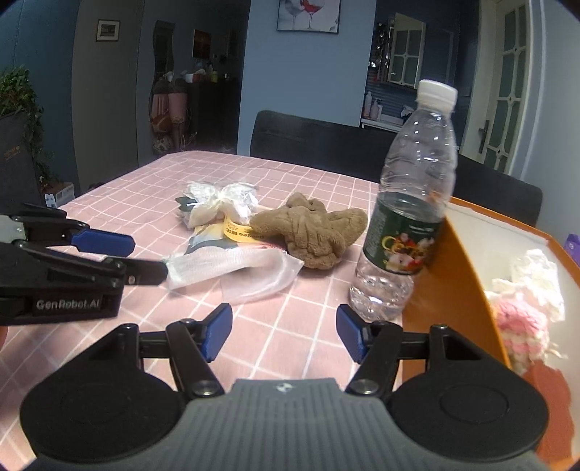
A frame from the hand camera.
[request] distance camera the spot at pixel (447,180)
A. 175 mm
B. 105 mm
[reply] A
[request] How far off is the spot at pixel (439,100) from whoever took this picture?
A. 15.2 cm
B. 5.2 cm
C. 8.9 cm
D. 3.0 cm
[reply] A
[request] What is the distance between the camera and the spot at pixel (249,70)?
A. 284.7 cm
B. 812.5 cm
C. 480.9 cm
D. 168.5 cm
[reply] D
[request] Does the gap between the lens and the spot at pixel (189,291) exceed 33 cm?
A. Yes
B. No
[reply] B
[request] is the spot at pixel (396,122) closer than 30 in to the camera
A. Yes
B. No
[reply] B
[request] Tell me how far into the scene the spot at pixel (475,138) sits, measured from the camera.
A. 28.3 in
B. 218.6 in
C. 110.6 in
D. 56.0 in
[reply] D
